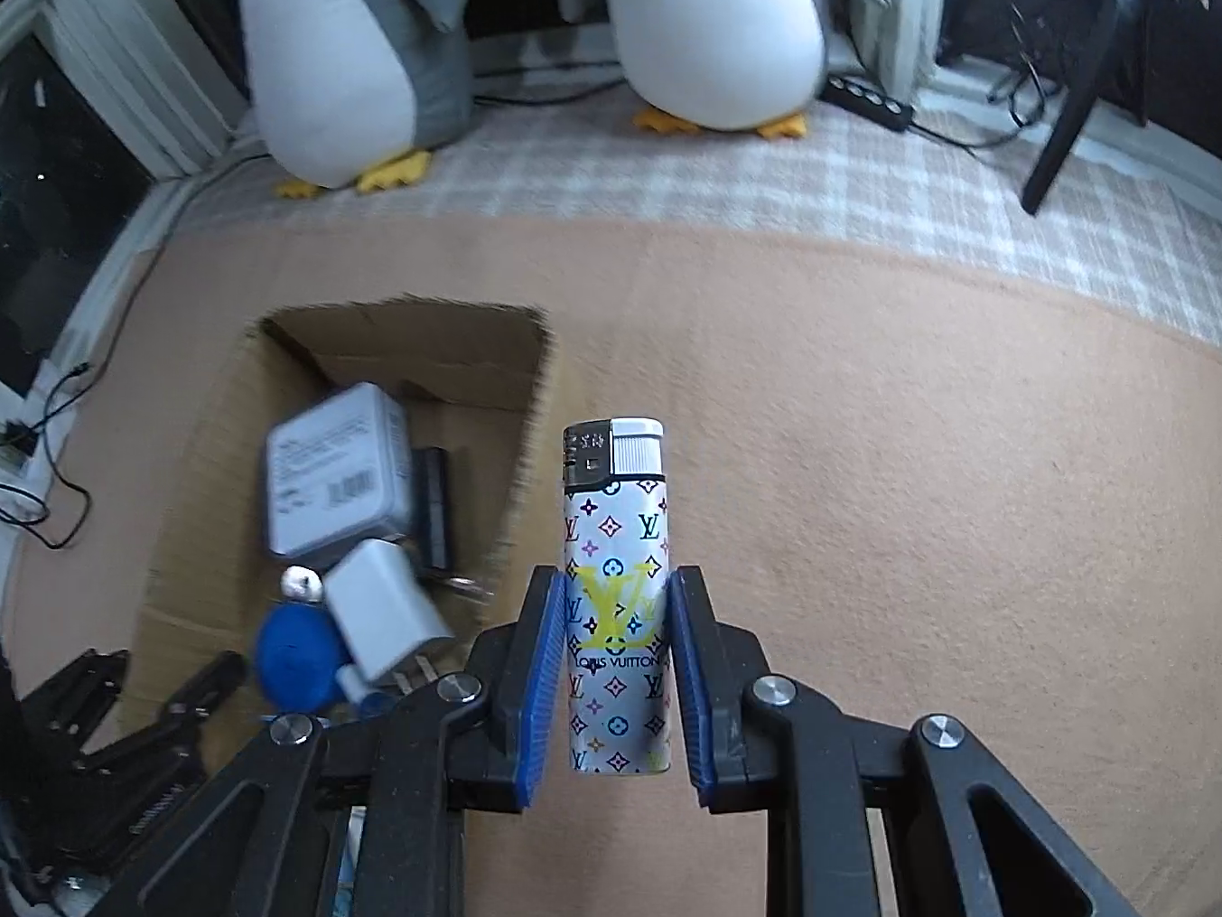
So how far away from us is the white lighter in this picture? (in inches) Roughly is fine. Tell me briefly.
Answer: Approximately 4 inches.
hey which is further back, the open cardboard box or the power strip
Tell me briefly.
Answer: That's the power strip.
